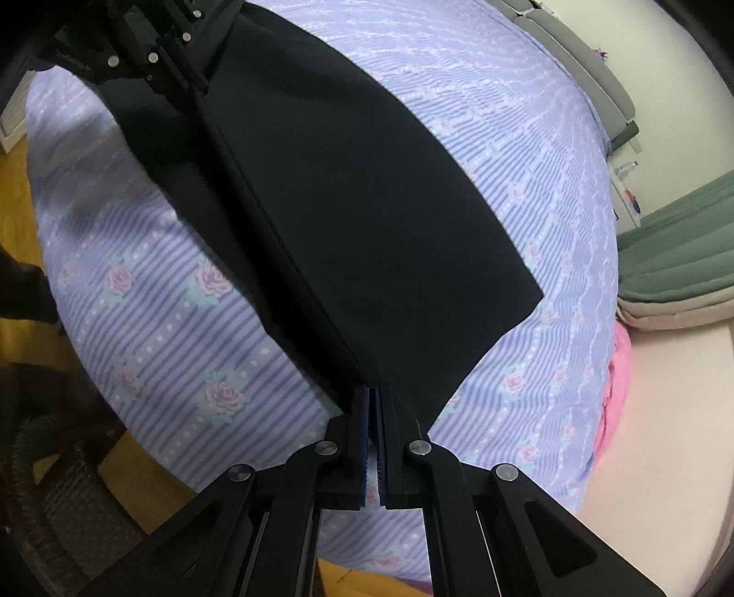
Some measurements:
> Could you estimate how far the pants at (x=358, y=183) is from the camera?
0.164 m
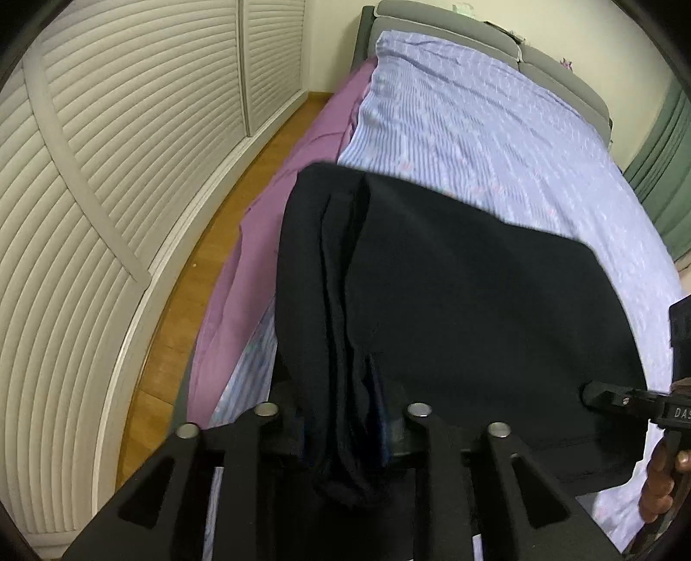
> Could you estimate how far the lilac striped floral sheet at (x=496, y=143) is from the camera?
0.419 m
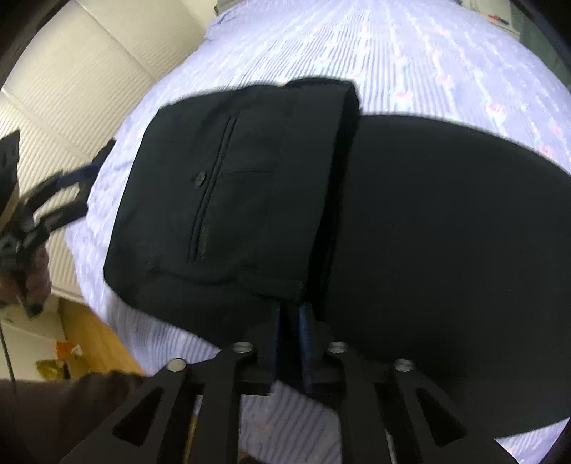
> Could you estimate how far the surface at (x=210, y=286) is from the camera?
0.171 m
